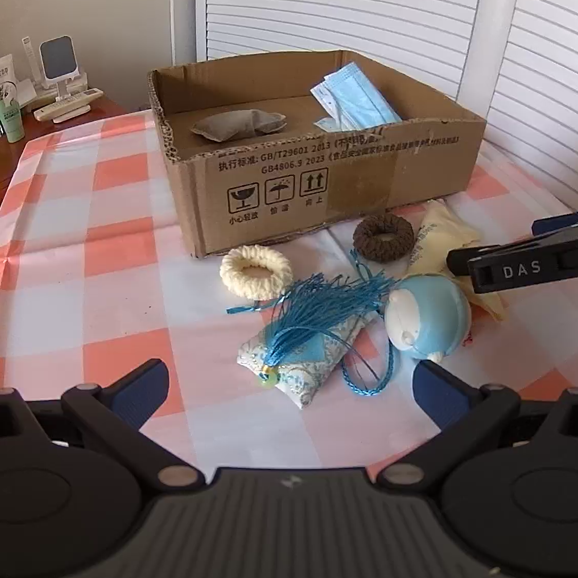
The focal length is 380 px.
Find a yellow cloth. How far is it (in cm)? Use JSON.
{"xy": [442, 232], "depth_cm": 27.3}
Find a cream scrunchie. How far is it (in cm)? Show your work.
Pixel: (242, 257)
Endpoints: (221, 263), (291, 282)
Apparent size = sqrt((291 - 221)^2 + (282 - 263)^2) = 73 px
Actual size ≈ 4.6 cm
Depth = focal length * actual size / apparent size = 380 * 4.6 / 73 = 23.9 cm
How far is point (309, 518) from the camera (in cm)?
5.0
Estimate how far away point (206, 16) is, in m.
0.825
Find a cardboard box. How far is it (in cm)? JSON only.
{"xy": [273, 187], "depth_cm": 23.9}
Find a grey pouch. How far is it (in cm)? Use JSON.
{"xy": [231, 125], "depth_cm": 33.3}
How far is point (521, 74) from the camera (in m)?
0.386
